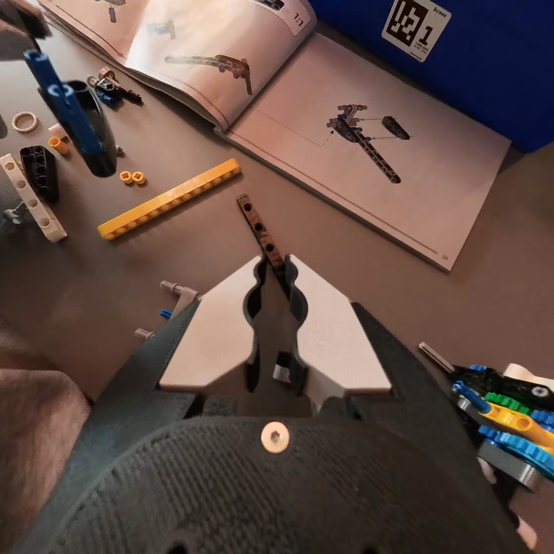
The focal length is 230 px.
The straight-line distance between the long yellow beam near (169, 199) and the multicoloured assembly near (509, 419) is 21.4 centimeters.
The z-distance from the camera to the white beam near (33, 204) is 15.0 centimeters.
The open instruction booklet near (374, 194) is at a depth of 16.9 centimeters.
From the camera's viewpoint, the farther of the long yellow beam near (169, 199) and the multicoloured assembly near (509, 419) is the long yellow beam.
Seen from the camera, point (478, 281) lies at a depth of 16.3 centimeters.
